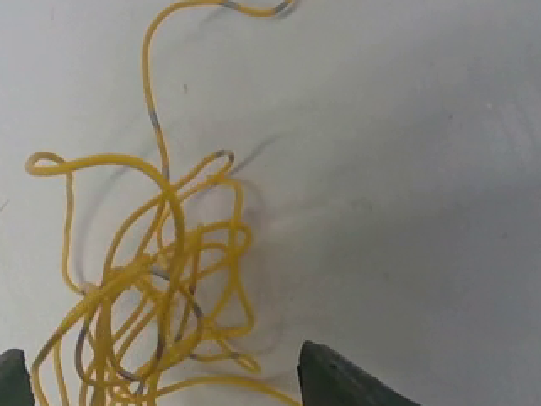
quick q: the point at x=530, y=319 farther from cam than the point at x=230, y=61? No
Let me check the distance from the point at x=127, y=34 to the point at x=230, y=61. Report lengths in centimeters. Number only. 3.6
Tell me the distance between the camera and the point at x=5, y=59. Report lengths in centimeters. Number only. 22.0
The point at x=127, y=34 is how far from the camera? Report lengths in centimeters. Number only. 19.7
